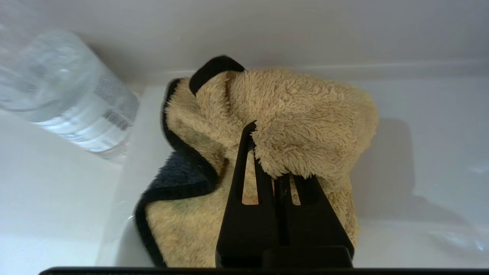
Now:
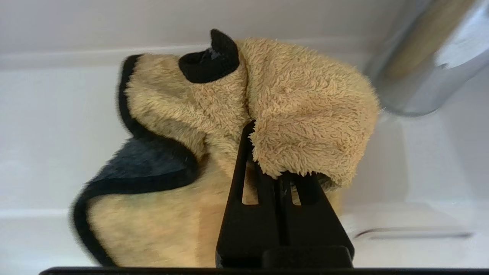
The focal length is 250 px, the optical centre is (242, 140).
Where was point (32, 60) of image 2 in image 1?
[180, 66]
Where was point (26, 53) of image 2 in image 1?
[178, 60]
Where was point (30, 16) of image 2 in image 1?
[199, 28]
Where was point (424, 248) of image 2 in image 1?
out of view
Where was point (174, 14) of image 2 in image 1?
[337, 25]
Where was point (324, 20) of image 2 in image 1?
out of view
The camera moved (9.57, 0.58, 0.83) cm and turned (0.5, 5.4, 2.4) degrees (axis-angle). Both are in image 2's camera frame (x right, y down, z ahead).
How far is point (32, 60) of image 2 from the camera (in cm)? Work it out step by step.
In image 1: (180, 66)
Lens distortion: small
With the camera's turn undone = (180, 66) rotated by (-0.5, -5.4, -2.4) degrees = (151, 69)
Parallax in x = 151 − 32 = 119 px
Pixels from centre = 151 − 242 = -91 px
Depth = (focal length × move right − pixels from centre × move ahead) / parallax = (250 × 9.57 − (-91) × 0.83) / 119 = (2392.5 − (-75.53)) / 119 = 2468.03 / 119 = 20.7 cm
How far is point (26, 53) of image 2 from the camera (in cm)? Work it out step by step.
In image 1: (178, 60)
Lens distortion: small
With the camera's turn undone = (178, 60) rotated by (-0.5, -5.4, -2.4) degrees = (149, 63)
Parallax in x = 149 − 26 = 123 px
Pixels from centre = 149 − 242 = -93 px
Depth = (focal length × move right − pixels from centre × move ahead) / parallax = (250 × 9.57 − (-93) × 0.83) / 123 = (2392.5 − (-77.19)) / 123 = 2469.69 / 123 = 20.1 cm
